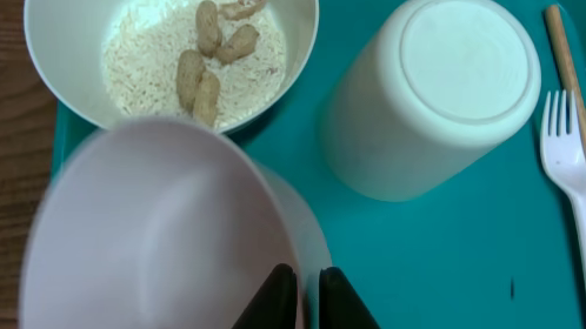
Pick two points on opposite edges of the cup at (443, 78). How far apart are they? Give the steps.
True span ≈ 10.2 cm
Edges: (327, 160), (521, 25)
Span in pixels = √((521 - 327)² + (160 - 25)²) = 236 px
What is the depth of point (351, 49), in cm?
21.7
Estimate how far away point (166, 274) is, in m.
0.126
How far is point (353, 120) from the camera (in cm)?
15.2
